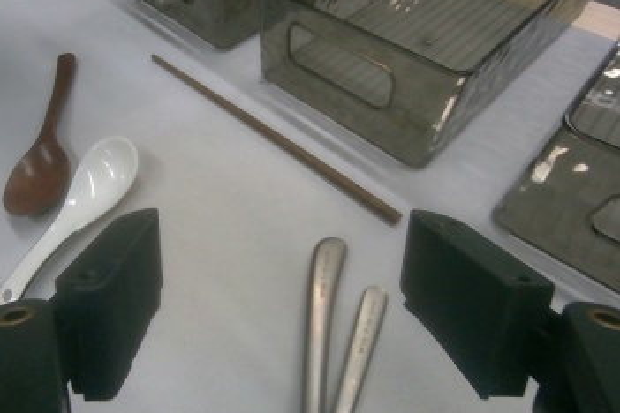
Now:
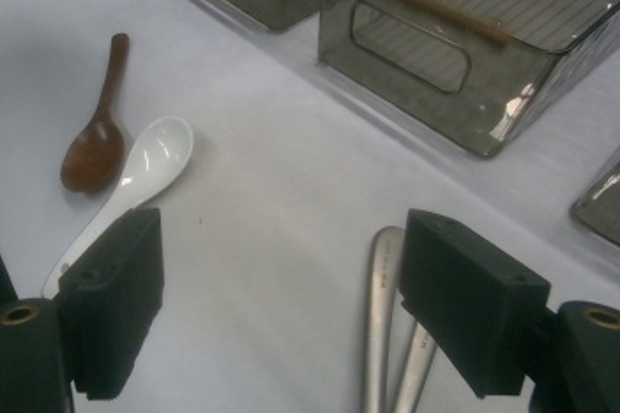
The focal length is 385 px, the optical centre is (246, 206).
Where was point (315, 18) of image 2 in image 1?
[257, 38]
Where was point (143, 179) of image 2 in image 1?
[89, 200]
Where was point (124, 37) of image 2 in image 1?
[71, 57]
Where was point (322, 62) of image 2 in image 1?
[266, 80]
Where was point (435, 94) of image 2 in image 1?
[368, 109]
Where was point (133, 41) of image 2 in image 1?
[80, 61]
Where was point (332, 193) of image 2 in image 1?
[276, 207]
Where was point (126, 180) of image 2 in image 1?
[71, 203]
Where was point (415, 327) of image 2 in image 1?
[354, 334]
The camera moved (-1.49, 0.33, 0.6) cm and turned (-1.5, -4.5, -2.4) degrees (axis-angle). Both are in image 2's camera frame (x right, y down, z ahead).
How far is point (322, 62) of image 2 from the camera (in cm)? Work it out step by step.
In image 1: (266, 80)
Lens distortion: small
Without the rotation = (266, 80) rotated by (1.5, 4.5, 2.4) degrees = (302, 69)
Parallax in x = 302 - 322 = -20 px
Pixels from centre = 302 - 246 = 56 px
Depth = (focal length * move right - pixels from centre * move ahead) / parallax = (385 * (-1.49) - 56 * 0.6) / (-20) = (-573.65 - 33.6) / (-20) = -607.25 / (-20) = 30.4 cm
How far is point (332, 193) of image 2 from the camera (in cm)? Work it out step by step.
In image 1: (276, 207)
Lens distortion: small
Without the rotation = (276, 207) rotated by (1.5, 4.5, 2.4) degrees = (307, 199)
Parallax in x = 307 - 332 = -25 px
Pixels from centre = 307 - 246 = 61 px
Depth = (focal length * move right - pixels from centre * move ahead) / parallax = (385 * (-1.49) - 61 * 0.6) / (-25) = (-573.65 - 36.6) / (-25) = -610.25 / (-25) = 24.4 cm
